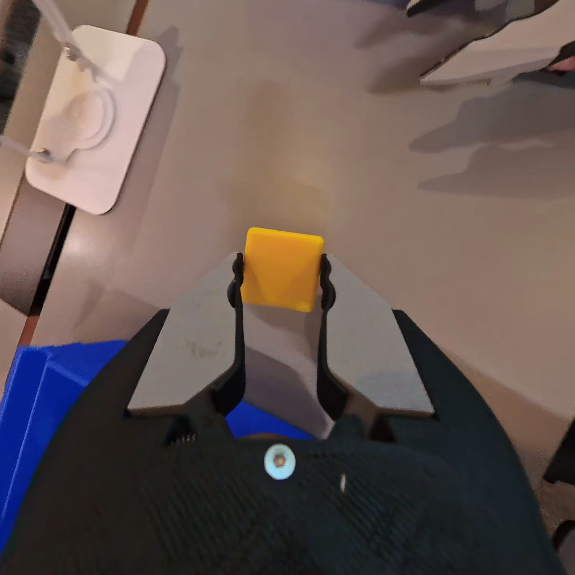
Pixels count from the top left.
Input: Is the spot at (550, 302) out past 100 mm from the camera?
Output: Yes.
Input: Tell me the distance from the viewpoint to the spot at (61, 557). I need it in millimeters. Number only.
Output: 39
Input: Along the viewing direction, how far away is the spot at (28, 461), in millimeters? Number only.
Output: 275
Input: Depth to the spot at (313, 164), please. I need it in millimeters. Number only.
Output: 273
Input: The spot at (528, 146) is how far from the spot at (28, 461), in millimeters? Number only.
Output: 575
